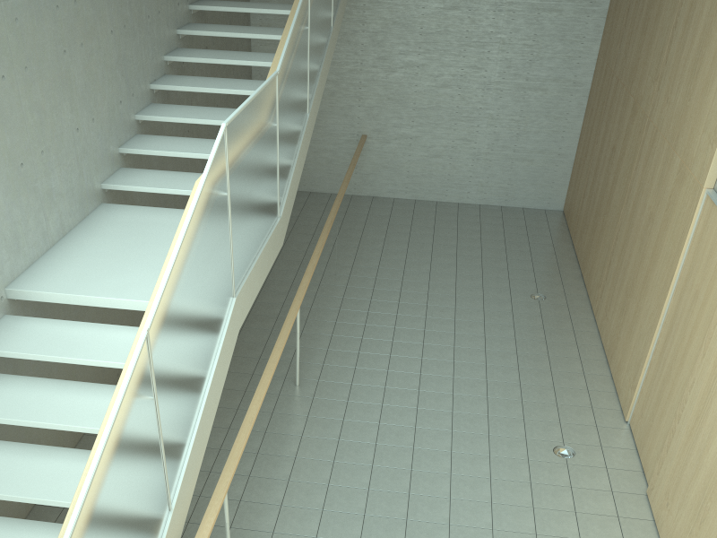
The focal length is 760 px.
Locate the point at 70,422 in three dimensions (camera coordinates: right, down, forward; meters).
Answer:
(-1.65, 0.84, 4.27)

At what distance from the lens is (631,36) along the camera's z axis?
9.74 meters

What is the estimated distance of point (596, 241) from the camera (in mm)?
9625

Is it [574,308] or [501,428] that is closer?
[501,428]

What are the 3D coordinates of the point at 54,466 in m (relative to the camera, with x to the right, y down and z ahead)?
(-1.72, 1.06, 4.13)

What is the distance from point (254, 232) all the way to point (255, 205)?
17 cm

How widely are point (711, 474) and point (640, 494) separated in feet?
4.05

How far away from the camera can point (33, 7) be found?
5.70 metres

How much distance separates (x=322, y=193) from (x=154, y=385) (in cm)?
931

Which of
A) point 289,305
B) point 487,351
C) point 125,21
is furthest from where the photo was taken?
point 289,305

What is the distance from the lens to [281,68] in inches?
246

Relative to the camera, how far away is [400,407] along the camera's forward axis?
23.0 feet

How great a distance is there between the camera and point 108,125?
695 cm

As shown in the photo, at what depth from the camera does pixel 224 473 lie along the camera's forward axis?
4559 mm

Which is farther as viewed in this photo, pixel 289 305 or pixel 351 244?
pixel 351 244

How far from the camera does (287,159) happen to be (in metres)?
6.68

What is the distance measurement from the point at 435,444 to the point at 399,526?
117 cm

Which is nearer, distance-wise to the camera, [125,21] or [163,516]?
[163,516]

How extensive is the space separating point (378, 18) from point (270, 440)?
23.4 feet

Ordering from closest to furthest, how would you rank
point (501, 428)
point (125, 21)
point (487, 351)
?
1. point (501, 428)
2. point (125, 21)
3. point (487, 351)

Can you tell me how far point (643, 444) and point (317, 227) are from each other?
19.9 feet

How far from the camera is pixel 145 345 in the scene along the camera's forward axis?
11.2ft

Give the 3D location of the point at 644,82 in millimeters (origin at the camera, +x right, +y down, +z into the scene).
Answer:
(2836, -1736, 8698)
